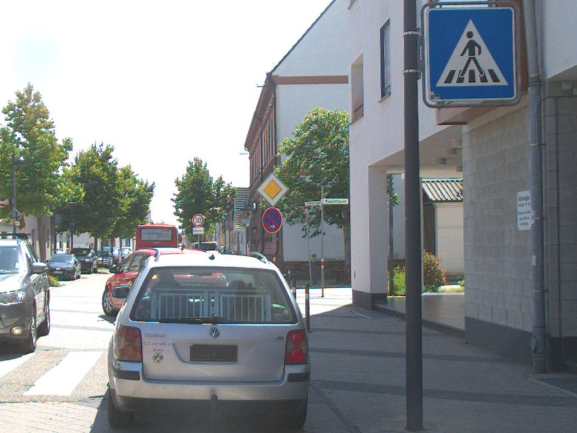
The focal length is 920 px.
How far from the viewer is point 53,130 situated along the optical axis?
44.2m

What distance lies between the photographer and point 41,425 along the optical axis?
7937 mm

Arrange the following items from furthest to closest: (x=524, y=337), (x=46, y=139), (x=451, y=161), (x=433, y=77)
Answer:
1. (x=46, y=139)
2. (x=451, y=161)
3. (x=524, y=337)
4. (x=433, y=77)

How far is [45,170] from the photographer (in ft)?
143

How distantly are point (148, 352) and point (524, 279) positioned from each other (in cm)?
623

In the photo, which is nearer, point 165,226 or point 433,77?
point 433,77

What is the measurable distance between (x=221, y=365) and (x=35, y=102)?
1577 inches

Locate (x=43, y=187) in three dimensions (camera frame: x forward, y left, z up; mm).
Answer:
(44525, 12009, 1342)

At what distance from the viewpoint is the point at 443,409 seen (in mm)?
8537

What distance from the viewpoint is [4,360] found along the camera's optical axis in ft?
41.4

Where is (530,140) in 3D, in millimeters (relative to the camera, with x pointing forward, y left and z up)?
(11529, -2915, 871)

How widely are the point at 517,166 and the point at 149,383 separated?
6.68m

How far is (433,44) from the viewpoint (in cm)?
790

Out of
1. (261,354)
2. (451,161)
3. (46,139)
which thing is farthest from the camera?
(46,139)

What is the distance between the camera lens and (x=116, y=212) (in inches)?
2646

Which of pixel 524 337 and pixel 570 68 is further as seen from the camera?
pixel 524 337

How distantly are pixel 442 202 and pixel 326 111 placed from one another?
19.6ft

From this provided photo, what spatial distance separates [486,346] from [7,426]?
7553mm

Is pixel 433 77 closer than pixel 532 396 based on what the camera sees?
Yes

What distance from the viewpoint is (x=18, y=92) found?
144 ft

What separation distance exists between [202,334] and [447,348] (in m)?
7.01

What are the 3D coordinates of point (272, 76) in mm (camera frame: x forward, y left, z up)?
(45191, 804, 6439)

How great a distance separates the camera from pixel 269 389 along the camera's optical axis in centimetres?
702
